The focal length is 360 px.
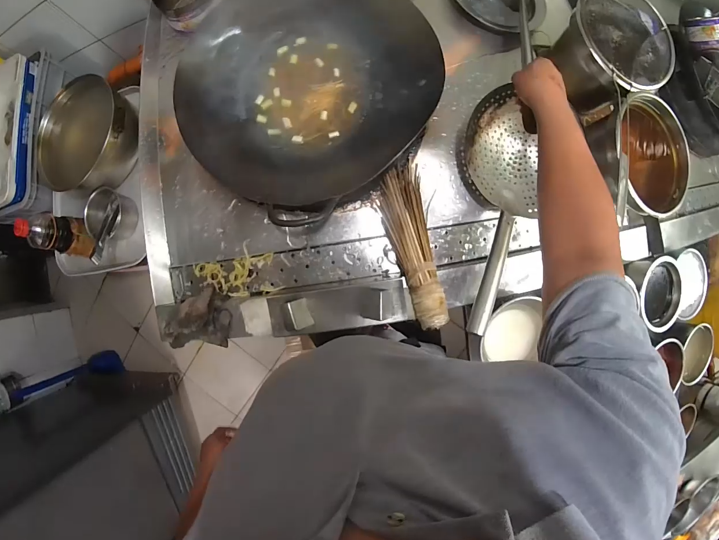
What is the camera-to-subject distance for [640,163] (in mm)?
430

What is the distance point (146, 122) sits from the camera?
0.64 metres

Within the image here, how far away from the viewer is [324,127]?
22.92 inches

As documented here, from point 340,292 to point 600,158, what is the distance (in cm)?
54.0

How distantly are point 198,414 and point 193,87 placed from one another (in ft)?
4.75

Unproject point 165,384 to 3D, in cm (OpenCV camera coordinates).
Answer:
(-84.1, 52.8, 134.2)

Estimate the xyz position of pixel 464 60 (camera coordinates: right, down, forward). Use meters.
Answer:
(0.228, -0.438, 0.638)

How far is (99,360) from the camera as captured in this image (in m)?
1.36

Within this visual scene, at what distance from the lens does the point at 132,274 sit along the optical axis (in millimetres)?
1365

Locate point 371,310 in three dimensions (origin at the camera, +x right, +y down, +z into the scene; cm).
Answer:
(2.1, 7.4, 64.8)

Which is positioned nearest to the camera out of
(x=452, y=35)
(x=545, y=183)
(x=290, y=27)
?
(x=545, y=183)

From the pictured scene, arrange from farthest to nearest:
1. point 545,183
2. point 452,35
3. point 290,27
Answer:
1. point 452,35
2. point 290,27
3. point 545,183

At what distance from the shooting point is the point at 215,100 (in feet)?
1.69

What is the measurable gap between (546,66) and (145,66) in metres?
0.83

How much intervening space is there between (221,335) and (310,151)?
15.39 inches

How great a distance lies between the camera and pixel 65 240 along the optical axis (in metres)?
0.57

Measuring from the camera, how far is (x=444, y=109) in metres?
0.65

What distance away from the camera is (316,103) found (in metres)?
0.57

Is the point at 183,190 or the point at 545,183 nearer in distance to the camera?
the point at 545,183

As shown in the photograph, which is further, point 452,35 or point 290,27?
point 452,35

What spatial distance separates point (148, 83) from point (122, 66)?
1.684 feet

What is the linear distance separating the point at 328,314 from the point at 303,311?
1.79 inches

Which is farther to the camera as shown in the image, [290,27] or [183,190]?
[183,190]
